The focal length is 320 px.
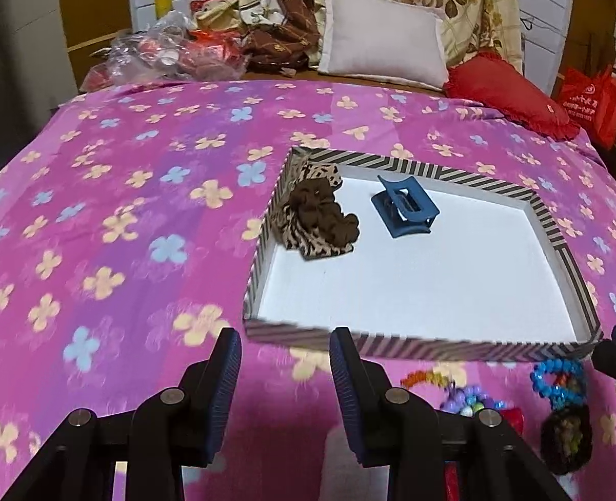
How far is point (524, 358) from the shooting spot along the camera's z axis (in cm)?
20.6

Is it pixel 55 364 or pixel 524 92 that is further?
pixel 524 92

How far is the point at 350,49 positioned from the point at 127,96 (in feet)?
2.012

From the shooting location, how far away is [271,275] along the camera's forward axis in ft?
0.868

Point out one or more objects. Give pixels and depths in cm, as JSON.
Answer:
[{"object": "pink flowered cover", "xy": [122, 197], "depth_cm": 33.5}, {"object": "red cushion", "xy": [509, 93], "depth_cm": 64.5}, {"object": "striped tray", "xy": [415, 347], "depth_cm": 20.1}, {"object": "white pillow", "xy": [381, 36], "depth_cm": 76.2}, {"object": "bed", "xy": [106, 218], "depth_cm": 30.4}]

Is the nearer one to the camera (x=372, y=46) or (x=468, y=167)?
(x=468, y=167)

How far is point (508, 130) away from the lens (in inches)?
22.66

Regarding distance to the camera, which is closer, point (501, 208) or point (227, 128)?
point (501, 208)

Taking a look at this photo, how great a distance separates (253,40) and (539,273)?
870 millimetres

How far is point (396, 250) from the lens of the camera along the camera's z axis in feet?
0.967

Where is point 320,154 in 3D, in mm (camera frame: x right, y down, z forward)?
(16, -110, 352)

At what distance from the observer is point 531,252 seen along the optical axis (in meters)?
0.306

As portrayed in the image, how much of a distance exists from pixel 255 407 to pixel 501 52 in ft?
4.048

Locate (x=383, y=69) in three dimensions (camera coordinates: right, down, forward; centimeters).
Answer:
(22.3, -51.6, 78.1)

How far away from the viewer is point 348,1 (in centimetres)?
77.1

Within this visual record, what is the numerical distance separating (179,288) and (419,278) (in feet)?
0.694

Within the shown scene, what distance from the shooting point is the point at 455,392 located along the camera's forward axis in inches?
7.70

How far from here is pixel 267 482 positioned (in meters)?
0.157
